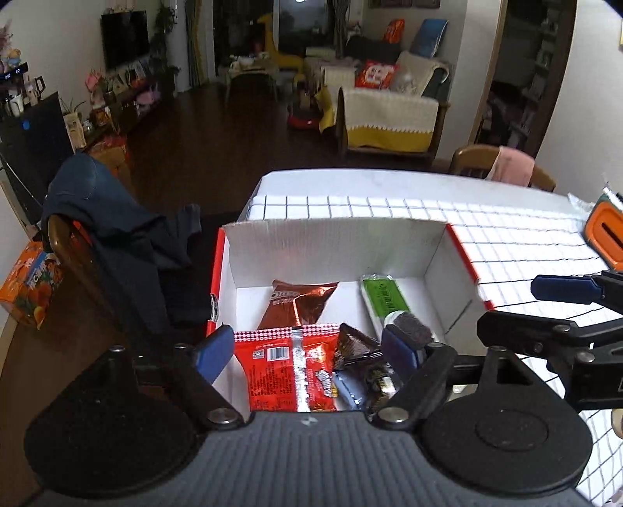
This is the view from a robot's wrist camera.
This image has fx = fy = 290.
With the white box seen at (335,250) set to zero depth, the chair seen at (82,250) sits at 187 millimeters.
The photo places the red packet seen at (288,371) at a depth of 240 millimeters.
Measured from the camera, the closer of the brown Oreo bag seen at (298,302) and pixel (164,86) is the brown Oreo bag seen at (298,302).
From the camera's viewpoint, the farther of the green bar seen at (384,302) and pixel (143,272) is pixel (143,272).
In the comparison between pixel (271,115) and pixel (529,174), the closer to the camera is pixel (529,174).
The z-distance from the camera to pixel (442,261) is 351 millimeters.
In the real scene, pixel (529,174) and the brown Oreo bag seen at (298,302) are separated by 932 millimeters, point to point.
